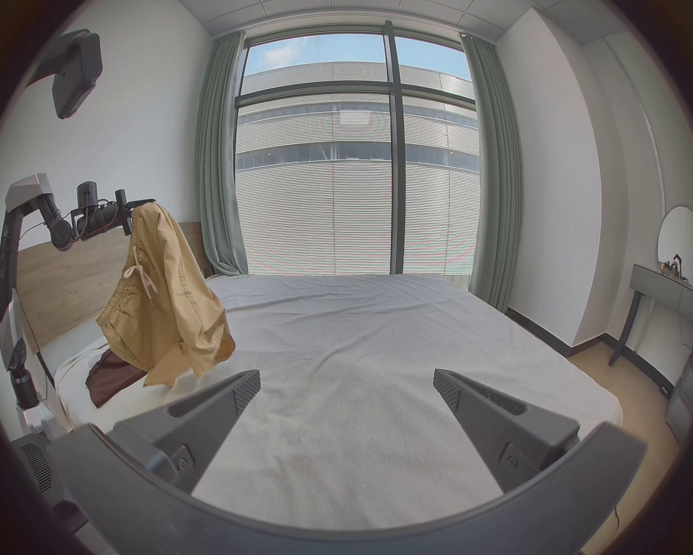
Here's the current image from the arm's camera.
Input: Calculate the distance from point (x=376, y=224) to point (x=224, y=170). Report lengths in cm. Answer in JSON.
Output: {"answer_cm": 133}
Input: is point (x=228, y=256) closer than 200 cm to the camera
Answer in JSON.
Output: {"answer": true}
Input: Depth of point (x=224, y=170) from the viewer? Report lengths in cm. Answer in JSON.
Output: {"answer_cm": 119}
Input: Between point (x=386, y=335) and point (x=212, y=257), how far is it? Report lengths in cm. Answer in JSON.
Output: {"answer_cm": 147}
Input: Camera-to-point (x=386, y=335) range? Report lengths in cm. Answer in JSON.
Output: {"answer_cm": 64}
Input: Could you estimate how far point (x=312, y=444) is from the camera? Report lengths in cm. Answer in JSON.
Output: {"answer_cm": 28}
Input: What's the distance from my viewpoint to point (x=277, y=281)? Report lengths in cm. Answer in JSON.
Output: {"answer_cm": 130}
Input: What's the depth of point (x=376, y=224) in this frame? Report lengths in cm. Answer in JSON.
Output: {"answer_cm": 152}
